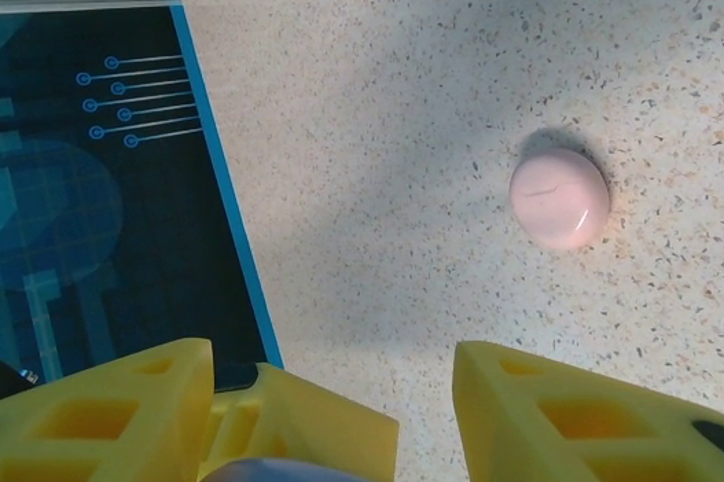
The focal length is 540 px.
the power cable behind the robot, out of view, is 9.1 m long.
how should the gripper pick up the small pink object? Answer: close the fingers gently around its sides, since the smooth rounded surface could slip.
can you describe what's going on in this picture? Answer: a yellow gripper is reaching over a pale speckled surface with a small pink object on it. off to the left there's a dark panel or mat with a blue edge and a circuit-like pattern.
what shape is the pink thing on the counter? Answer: it's round, with a smooth domed top.
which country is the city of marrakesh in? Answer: morocco
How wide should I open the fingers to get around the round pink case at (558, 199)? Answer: Around 0.045 metres
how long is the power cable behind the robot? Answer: 9.1 m
